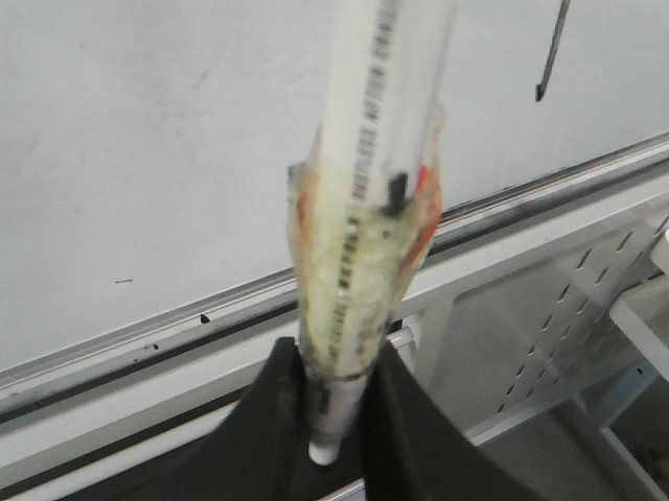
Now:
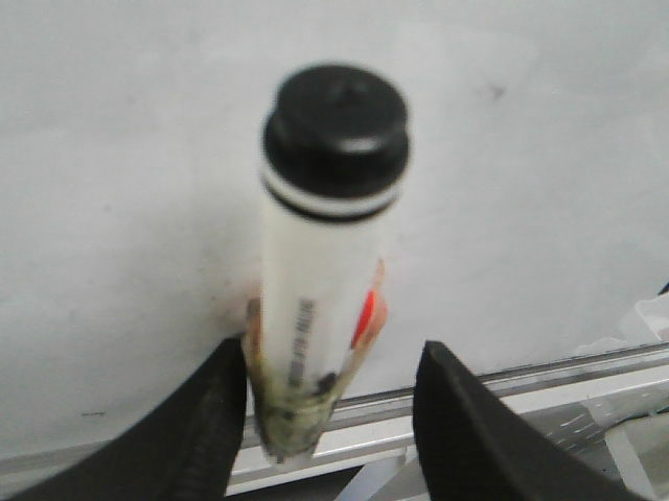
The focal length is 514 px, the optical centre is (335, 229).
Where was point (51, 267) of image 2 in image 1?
[54, 103]
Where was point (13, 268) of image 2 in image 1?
[30, 107]
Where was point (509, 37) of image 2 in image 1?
out of view
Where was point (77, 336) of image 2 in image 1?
[88, 180]
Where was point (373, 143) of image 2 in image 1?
out of view
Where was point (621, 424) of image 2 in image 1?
[619, 297]
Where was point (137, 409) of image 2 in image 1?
[154, 274]
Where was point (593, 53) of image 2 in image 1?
out of view
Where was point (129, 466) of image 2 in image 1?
on the gripper
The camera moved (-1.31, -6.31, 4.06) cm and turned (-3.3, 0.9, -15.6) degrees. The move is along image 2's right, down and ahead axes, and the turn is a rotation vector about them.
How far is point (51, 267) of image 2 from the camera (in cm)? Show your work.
Same point in image 1: (54, 103)
Lens distortion: small
Without the rotation = (54, 103) rotated by (3.3, -0.9, 15.6) degrees = (87, -4)
Shift in y = -4 - 267 = -271 px
Pixels from centre = -4 - 229 = -233 px
Depth = (focal length · move down - pixels from centre · move ahead) / shift = (514 · (-6.31) - (-233) · 4.06) / (-271) = (-3243.34 - (-945.98)) / (-271) = -2297.36 / (-271) = 8.5 cm
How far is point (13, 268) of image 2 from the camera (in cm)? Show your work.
Same point in image 1: (30, 107)
Lens distortion: small
Without the rotation = (30, 107) rotated by (3.3, -0.9, 15.6) degrees = (62, -7)
Shift in y = -7 - 268 = -275 px
Pixels from centre = -7 - 229 = -236 px
Depth = (focal length · move down - pixels from centre · move ahead) / shift = (514 · (-6.31) - (-236) · 4.06) / (-275) = (-3243.34 - (-958.16)) / (-275) = -2285.18 / (-275) = 8.3 cm
